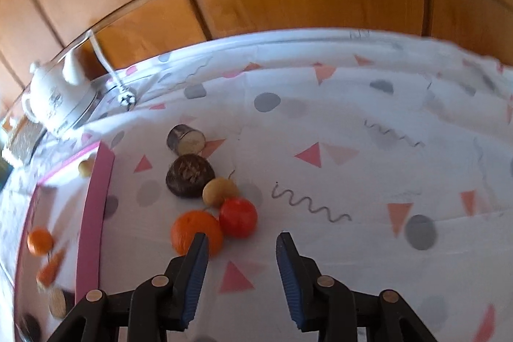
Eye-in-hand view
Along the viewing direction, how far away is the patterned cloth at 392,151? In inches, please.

6.9 inches

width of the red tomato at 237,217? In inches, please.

1.1 inches

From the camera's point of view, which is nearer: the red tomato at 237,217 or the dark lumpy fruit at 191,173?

the red tomato

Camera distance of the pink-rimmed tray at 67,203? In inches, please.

9.8 inches

